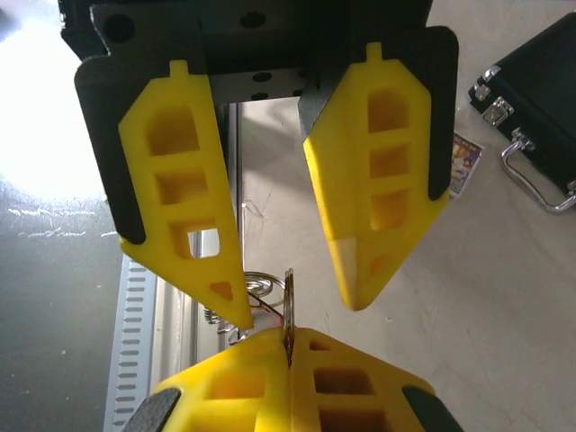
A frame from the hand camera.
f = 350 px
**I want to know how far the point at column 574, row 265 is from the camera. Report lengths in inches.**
The point at column 574, row 265 sits about 17.3 inches away.

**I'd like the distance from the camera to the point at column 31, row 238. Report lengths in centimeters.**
It's roughly 40.1 centimeters from the lens.

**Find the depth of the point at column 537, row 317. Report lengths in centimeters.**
41.3 centimeters or so.

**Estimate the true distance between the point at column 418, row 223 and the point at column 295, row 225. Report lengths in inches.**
~13.5 inches

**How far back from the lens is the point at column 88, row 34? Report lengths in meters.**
0.090 meters or so.

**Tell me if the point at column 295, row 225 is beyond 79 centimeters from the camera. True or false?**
False.

